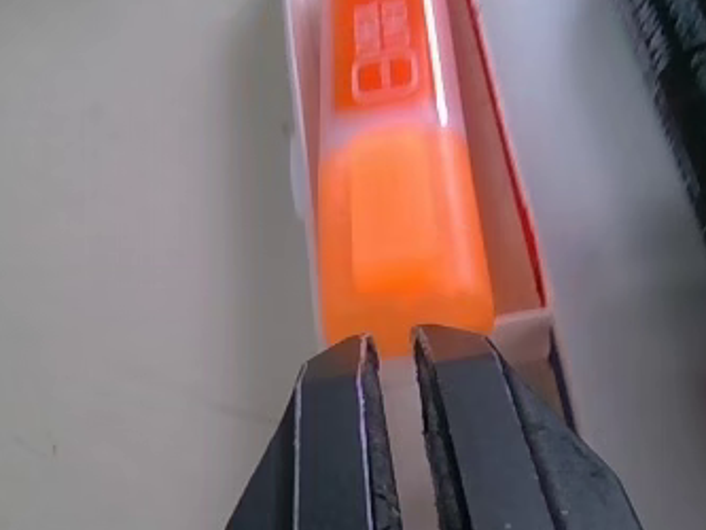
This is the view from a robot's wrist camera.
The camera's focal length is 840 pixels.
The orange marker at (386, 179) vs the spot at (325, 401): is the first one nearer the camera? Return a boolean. false
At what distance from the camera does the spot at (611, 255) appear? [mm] I'd say 150 millimetres.
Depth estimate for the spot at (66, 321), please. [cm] Maybe 15.9 centimetres.
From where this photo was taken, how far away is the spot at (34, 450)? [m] It's roughly 0.146 metres from the lens.
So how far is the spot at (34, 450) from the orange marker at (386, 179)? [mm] Around 79 millimetres, point to point.
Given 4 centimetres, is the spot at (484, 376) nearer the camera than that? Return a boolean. false
